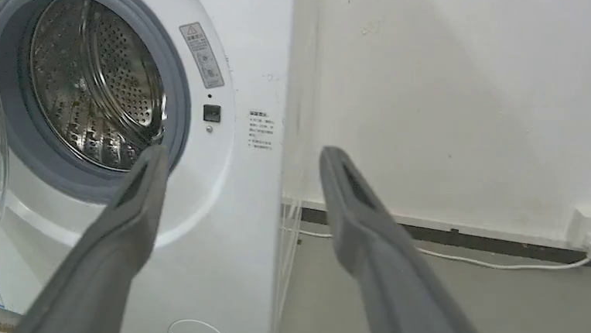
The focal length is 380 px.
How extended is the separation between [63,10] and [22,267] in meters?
0.462

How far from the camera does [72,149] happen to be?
2.032 ft

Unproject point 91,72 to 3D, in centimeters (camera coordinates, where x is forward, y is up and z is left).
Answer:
(74.6, 20.0, 43.2)

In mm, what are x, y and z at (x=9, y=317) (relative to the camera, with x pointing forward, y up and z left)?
(700, -306, 569)

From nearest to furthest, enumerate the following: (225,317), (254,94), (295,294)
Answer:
(254,94) < (225,317) < (295,294)

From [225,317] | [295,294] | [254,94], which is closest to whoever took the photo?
[254,94]

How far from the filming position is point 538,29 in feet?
2.812

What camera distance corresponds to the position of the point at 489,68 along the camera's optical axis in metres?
0.904

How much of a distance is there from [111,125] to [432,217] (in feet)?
2.765

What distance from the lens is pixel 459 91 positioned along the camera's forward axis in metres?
0.932

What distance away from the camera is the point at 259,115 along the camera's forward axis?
443 mm

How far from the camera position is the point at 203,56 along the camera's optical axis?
0.440 metres

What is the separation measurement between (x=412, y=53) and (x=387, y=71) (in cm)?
6.8

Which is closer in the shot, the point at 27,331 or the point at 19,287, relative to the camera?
the point at 27,331

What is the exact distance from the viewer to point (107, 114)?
812mm

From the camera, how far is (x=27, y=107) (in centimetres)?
56.8

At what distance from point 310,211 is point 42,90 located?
0.741 meters

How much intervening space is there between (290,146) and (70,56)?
487 millimetres

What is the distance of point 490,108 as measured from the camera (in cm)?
94.0

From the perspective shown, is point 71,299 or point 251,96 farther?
point 251,96

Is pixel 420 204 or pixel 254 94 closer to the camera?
pixel 254 94

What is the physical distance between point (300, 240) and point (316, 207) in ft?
0.340

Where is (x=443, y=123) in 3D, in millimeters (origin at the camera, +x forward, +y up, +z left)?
(969, 106, -349)
